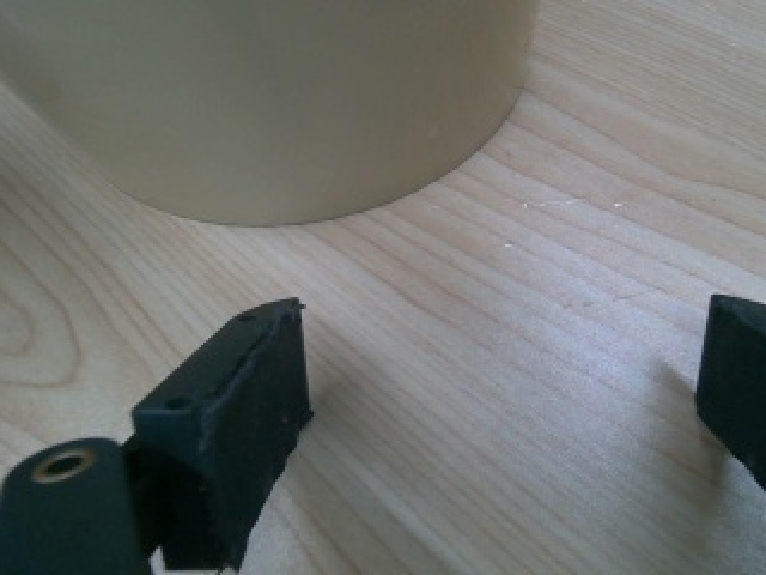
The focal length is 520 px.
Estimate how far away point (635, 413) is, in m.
0.101
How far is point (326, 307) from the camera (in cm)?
11.2
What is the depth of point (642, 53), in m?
0.154
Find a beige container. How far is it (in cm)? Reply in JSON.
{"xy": [257, 111], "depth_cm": 9.2}
